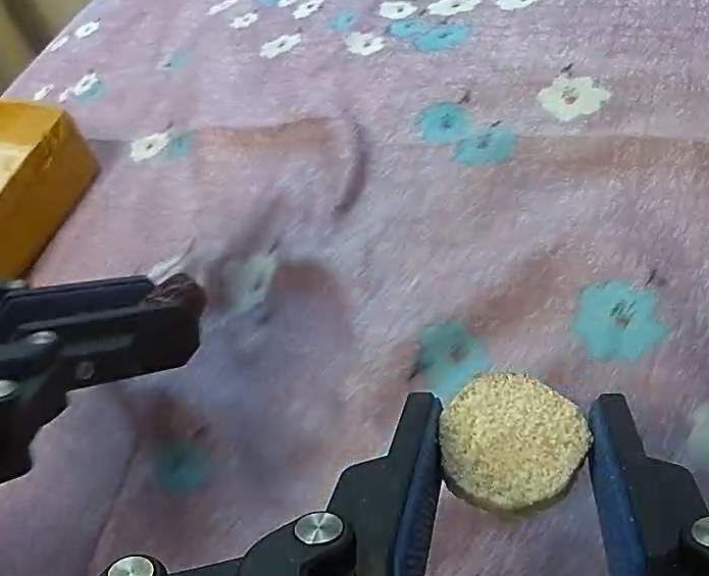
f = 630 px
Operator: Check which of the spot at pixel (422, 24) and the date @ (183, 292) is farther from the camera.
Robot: The spot at pixel (422, 24).
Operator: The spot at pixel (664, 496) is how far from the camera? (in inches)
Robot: 3.2 inches.
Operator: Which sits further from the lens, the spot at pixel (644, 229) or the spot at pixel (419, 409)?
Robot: The spot at pixel (644, 229).
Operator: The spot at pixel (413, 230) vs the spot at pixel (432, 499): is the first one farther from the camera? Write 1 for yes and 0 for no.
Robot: 1
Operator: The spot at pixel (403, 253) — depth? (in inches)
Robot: 7.8 inches.
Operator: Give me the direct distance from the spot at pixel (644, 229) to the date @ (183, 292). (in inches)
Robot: 5.4 inches.
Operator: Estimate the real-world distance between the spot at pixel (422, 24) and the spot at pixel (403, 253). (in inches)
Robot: 5.8 inches.
